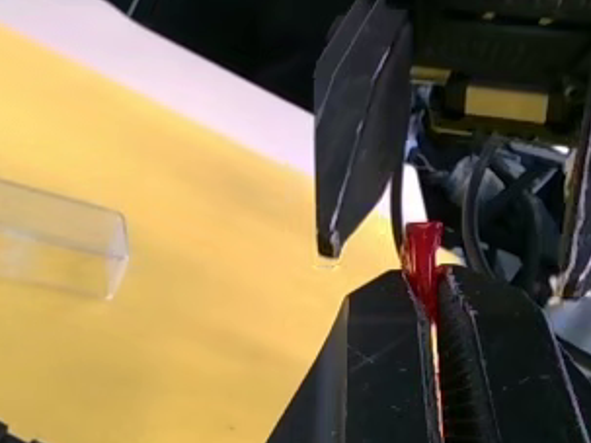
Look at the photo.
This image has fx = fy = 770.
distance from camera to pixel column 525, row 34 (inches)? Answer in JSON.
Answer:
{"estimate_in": 6.3}
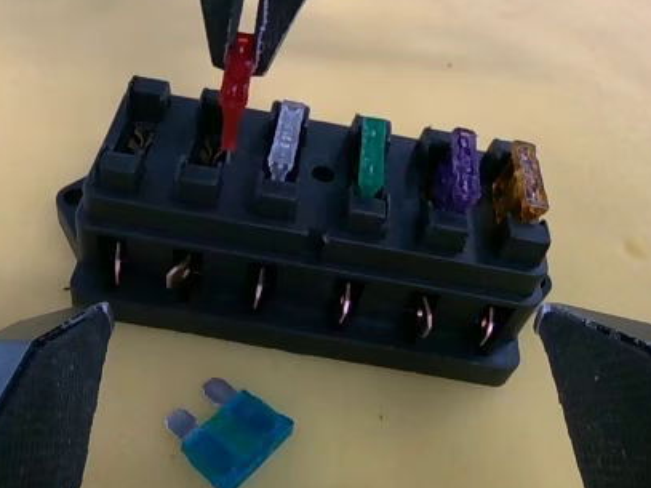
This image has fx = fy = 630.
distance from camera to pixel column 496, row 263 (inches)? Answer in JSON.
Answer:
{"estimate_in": 4.9}
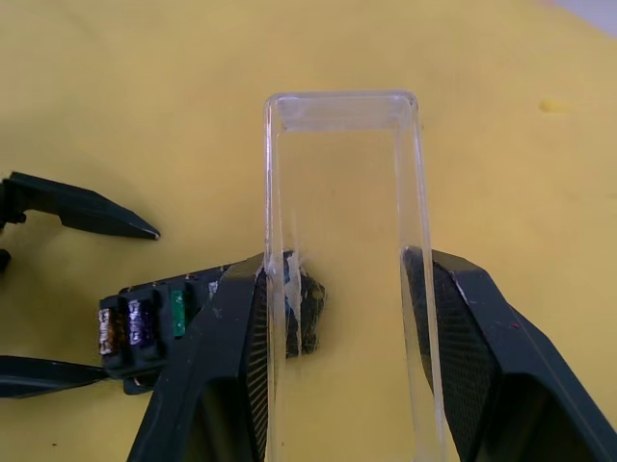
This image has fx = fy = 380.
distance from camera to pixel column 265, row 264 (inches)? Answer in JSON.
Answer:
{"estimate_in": 3.4}
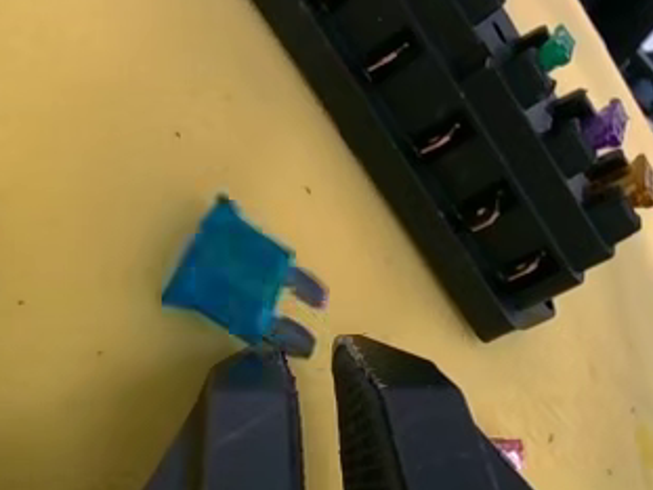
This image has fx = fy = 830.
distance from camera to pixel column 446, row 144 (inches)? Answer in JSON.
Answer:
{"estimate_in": 6.2}
